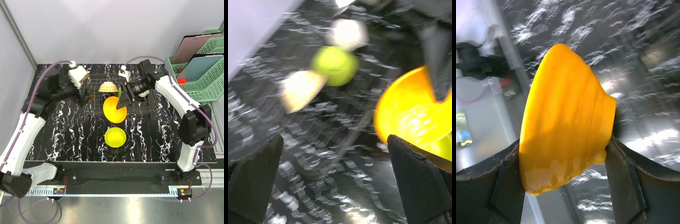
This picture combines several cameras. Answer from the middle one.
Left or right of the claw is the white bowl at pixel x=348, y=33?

Hmm, right.

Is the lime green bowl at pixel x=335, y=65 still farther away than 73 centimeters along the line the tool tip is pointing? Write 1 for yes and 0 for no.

0

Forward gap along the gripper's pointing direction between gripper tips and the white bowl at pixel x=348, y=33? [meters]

Something like 0.393 meters.

